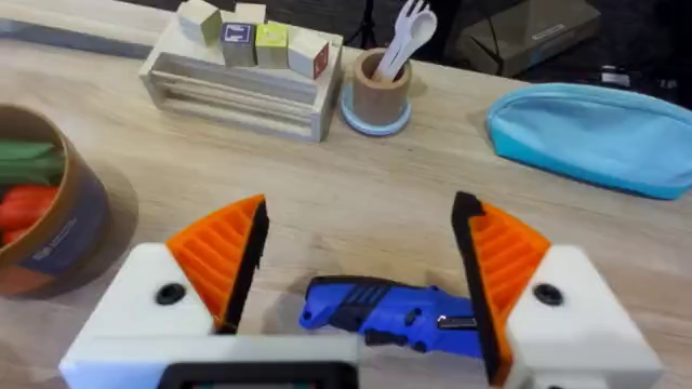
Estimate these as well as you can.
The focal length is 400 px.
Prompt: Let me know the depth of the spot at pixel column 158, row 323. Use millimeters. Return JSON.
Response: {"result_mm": 132}

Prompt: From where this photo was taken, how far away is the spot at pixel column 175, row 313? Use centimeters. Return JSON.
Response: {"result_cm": 13.6}

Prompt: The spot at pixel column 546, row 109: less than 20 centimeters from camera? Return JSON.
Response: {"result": false}

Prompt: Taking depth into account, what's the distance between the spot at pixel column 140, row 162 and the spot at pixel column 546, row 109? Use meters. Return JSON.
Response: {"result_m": 0.409}

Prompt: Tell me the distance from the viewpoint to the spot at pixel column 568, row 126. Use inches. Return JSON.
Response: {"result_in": 15.7}

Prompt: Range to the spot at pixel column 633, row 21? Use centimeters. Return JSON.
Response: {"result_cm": 196.4}

